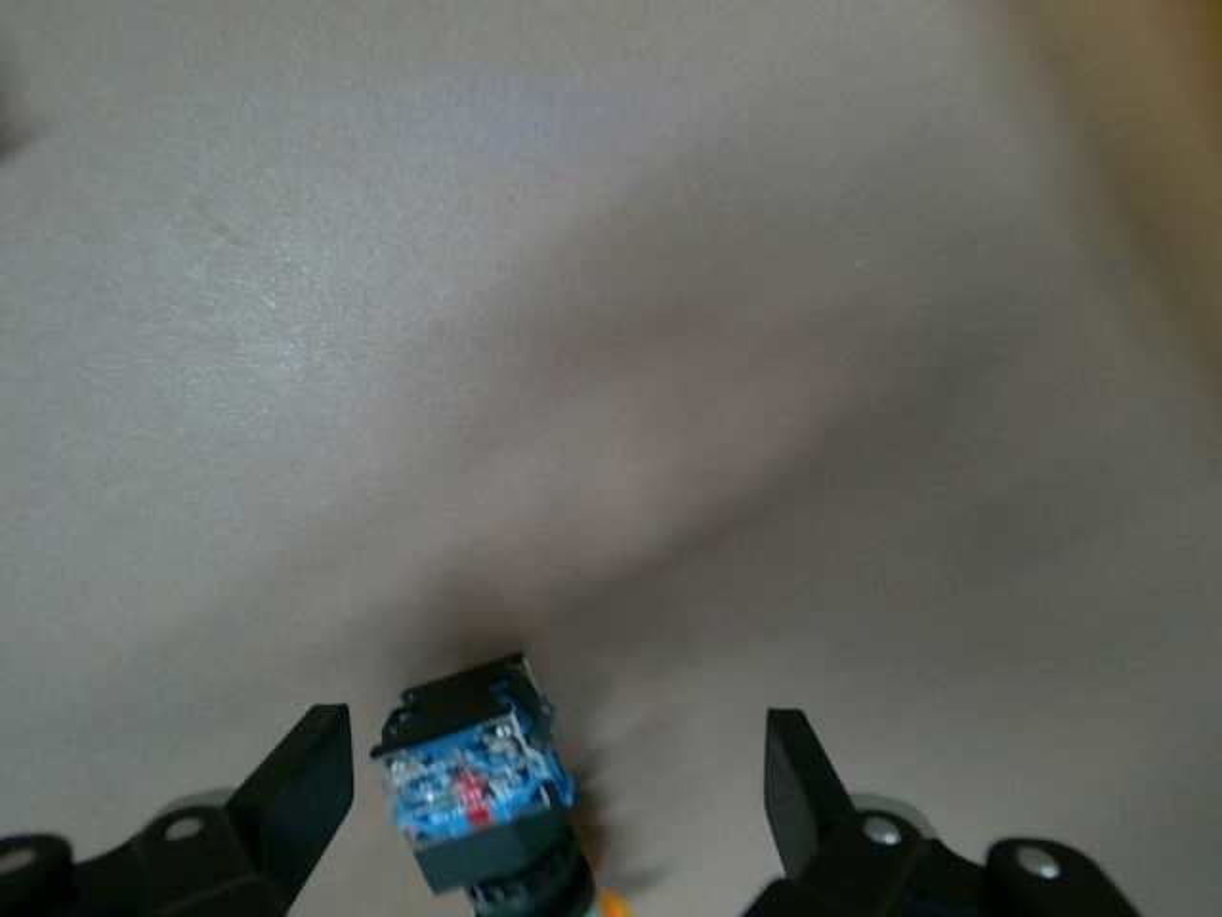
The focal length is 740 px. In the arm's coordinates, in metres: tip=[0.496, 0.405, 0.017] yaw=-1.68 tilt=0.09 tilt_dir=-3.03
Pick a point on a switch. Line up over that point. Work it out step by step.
Switch: at (468, 791)
Going straight down, the gripper lands at: (570, 682)
Offset right in the image ≈ -0.020 m
Offset up in the image ≈ -0.007 m
Image right, in the arm's axes = (cos(yaw), sin(yaw)) = (cos(-1.68), sin(-1.68)) = (-0.109, -0.994)
Image up, in the arm's axes = (-sin(yaw), cos(yaw)) = (0.994, -0.109)
Move = offset right × image right + offset up × image up = -0.020 × (-0.109, -0.994) + (-0.007) × (0.994, -0.109) = (-0.005, 0.021) m
New position = tip + move = (0.496, 0.405) + (-0.005, 0.021) = (0.491, 0.426) m
Length of the move = √((-0.005)² + 0.021²) = 0.022 m
Lined up before moving (within 0.02 m)? 0.022 ≥ 0.02, so no
